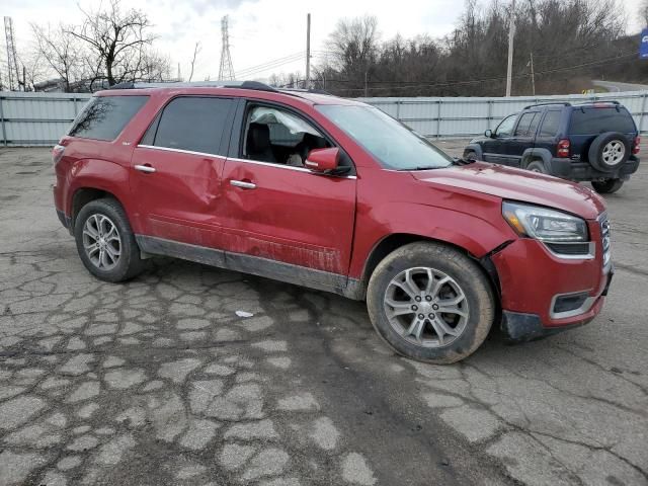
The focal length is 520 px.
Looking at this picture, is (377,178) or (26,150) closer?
(377,178)

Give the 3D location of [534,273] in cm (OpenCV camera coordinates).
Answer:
(123, 18, 303)

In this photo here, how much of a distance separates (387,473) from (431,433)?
41 centimetres

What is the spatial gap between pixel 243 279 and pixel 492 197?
8.75ft

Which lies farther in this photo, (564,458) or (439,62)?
(439,62)

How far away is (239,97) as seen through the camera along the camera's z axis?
13.5ft

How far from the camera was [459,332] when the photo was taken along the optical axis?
325 cm

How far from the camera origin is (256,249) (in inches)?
156

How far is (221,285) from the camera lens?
4.87 m

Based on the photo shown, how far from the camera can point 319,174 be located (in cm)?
362

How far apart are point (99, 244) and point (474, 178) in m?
3.42

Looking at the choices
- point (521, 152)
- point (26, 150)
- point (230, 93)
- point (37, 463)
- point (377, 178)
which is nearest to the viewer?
point (37, 463)

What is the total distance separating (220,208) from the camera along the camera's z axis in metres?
4.04

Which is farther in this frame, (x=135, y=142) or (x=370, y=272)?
(x=135, y=142)

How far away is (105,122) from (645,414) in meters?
4.75

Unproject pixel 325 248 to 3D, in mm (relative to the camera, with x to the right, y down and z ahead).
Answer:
(11, 39, 3645)

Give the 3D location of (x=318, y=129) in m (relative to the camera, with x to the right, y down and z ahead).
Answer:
(-0.04, -0.83, 3.78)

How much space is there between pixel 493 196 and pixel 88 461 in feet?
8.47

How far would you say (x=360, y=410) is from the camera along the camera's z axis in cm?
285

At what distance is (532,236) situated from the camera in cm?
304

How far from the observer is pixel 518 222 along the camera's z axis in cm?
306

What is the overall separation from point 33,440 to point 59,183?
10.6 ft

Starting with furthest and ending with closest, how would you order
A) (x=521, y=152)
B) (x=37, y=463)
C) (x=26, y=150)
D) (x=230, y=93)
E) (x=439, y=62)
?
(x=439, y=62), (x=26, y=150), (x=521, y=152), (x=230, y=93), (x=37, y=463)
